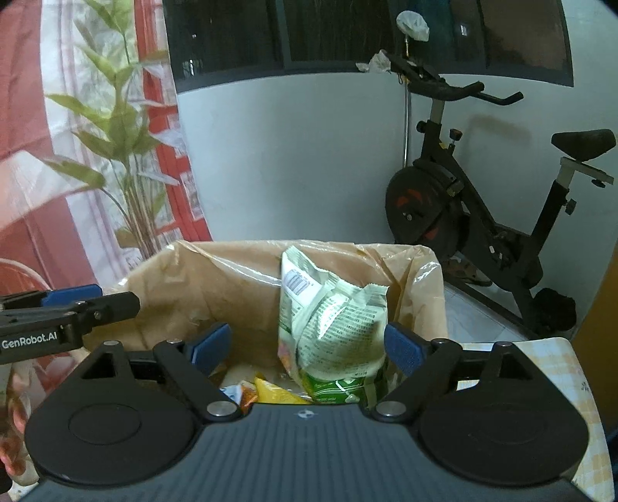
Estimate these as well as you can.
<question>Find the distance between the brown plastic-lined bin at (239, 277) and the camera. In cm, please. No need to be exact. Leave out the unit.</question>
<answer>31</answer>
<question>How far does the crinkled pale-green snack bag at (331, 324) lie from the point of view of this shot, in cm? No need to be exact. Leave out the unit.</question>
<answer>20</answer>
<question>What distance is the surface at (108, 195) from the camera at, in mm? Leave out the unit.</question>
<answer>525</answer>
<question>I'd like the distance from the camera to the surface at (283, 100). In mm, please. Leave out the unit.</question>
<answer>1057</answer>
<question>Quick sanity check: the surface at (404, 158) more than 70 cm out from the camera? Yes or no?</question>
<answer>yes</answer>
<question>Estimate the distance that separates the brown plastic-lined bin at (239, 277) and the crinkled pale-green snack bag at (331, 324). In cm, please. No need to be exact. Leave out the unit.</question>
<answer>15</answer>
